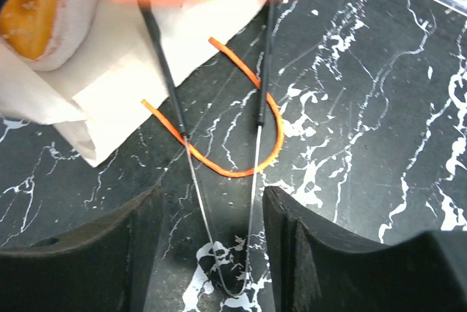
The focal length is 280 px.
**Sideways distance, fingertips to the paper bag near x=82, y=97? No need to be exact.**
left: 4 inches

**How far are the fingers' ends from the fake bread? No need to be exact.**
~7 inches

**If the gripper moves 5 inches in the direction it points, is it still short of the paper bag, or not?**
nope

